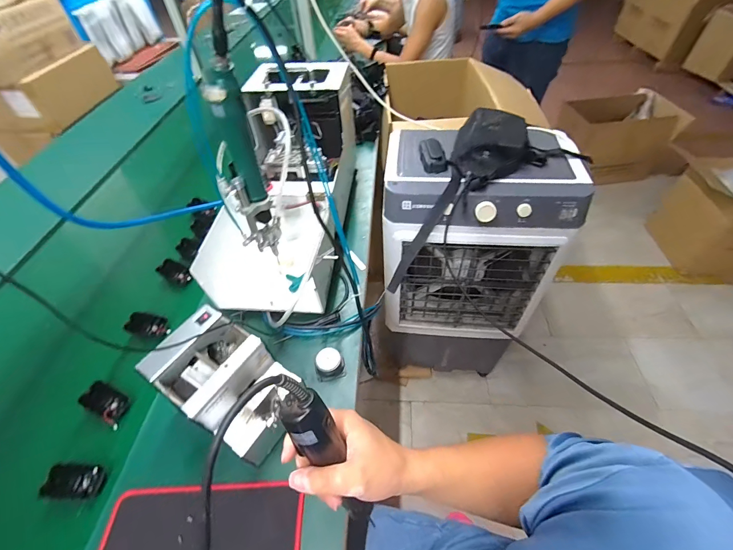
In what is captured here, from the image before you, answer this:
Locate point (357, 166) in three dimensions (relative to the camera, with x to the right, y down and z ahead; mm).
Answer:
(-26, -318, 963)

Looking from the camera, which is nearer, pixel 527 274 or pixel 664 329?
pixel 527 274

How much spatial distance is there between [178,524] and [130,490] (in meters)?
0.094

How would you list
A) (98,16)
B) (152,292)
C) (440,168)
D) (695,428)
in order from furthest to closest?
(98,16), (695,428), (152,292), (440,168)

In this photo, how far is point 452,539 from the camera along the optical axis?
1.640 feet

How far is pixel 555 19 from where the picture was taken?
4.136ft

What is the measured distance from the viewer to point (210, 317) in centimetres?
48.8

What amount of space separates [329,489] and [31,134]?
1.903 m

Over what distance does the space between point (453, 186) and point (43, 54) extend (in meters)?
1.739

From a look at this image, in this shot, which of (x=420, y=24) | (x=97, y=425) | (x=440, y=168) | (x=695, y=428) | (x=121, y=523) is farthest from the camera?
(x=420, y=24)

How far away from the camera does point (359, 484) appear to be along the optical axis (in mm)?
305

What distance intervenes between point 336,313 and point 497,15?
57.40 inches

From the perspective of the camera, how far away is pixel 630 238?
5.124ft

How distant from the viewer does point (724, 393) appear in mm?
1212

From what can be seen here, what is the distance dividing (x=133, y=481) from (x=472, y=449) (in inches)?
19.22

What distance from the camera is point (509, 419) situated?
1.187m

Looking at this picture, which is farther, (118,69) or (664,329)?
(118,69)

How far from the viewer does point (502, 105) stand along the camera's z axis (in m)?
1.058

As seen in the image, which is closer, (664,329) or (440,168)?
(440,168)

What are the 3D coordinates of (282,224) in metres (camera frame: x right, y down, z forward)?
(-0.175, -0.105, 0.681)

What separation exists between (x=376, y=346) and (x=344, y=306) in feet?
2.078

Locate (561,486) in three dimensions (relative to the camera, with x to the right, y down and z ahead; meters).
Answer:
(0.172, 0.188, 0.290)

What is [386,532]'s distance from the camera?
1.776ft
